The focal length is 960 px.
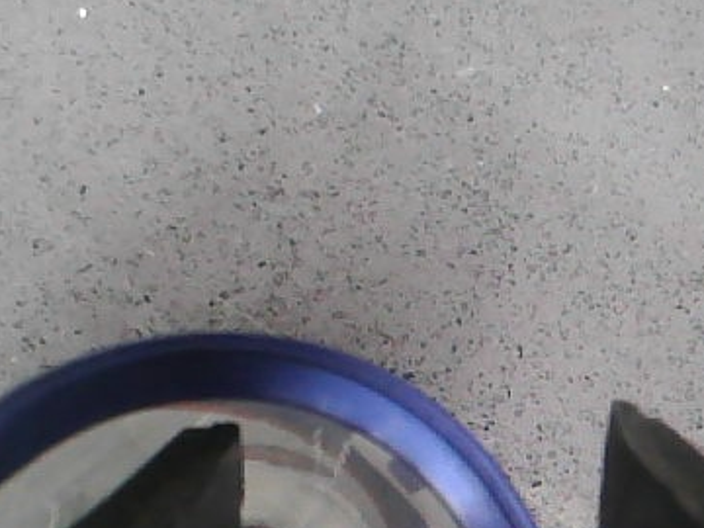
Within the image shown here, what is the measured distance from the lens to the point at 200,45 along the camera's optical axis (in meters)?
0.356

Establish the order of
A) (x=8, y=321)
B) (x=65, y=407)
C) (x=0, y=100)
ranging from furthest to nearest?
(x=0, y=100), (x=8, y=321), (x=65, y=407)

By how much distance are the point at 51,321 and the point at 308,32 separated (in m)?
0.138

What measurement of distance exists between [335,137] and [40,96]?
104 millimetres

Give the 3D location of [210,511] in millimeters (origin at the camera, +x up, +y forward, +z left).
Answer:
(-27, 105, 15)

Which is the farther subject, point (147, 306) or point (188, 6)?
point (188, 6)

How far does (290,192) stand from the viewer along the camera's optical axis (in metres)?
0.341

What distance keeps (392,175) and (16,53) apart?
0.139m

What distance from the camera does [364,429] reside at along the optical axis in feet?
0.435

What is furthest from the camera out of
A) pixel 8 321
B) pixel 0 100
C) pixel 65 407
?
pixel 0 100

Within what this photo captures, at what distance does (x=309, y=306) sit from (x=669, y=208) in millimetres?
137

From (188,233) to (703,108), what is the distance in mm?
198

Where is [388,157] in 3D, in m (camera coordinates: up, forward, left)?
(0.039, 0.347, -0.013)

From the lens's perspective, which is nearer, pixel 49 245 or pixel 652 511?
pixel 652 511

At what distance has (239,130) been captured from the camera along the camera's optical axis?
1.139ft

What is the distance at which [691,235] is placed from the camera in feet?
1.130

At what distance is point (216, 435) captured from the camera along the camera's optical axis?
0.388 ft

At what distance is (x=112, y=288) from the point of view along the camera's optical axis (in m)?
0.328

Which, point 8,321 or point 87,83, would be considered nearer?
point 8,321

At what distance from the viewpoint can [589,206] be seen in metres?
0.345

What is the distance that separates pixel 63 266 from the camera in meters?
0.329

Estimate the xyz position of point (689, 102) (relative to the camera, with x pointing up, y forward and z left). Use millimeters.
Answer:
(62, 360, -129)
